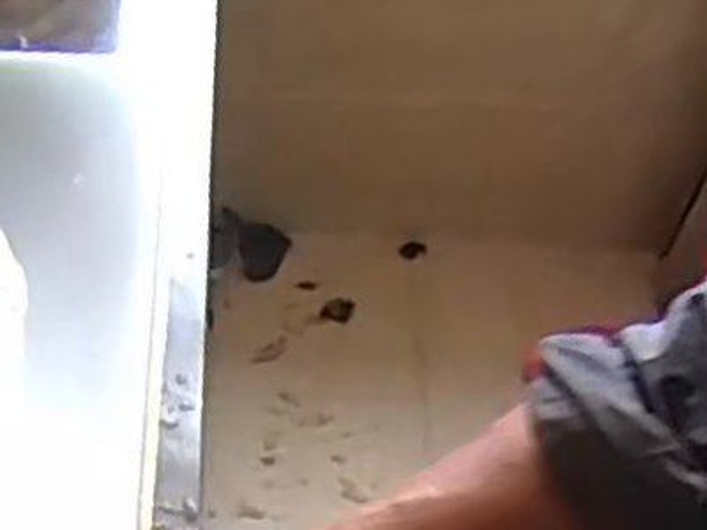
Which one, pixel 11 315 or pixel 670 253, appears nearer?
pixel 11 315

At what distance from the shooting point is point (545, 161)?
2.140 meters

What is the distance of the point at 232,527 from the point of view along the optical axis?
162.2cm

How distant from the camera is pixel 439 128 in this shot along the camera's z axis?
203.0 cm

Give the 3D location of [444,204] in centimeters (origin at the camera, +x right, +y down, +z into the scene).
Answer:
(13.7, -9.3, 207.6)

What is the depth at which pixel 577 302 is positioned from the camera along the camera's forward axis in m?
2.146

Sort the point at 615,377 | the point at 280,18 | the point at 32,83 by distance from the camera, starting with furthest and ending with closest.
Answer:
the point at 280,18 → the point at 32,83 → the point at 615,377

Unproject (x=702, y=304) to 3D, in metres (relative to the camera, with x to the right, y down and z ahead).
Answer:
(0.119, 0.015, 0.468)

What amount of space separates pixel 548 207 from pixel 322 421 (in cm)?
60.0

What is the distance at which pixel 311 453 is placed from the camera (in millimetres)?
1715

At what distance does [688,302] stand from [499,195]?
164.8cm

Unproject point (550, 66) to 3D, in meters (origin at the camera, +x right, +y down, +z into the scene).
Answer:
(0.296, -0.304, 2.095)

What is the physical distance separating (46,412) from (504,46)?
1365mm

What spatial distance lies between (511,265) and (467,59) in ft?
1.125

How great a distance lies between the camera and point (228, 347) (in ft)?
5.945

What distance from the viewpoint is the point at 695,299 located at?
471mm

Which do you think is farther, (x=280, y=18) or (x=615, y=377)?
(x=280, y=18)

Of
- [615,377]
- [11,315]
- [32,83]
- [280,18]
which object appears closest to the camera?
[615,377]

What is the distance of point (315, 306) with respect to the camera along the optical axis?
1.922 meters

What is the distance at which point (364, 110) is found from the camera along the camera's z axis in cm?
194.3

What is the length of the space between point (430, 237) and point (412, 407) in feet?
1.124

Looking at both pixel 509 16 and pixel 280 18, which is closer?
pixel 280 18

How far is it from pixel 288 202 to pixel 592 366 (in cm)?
150.3
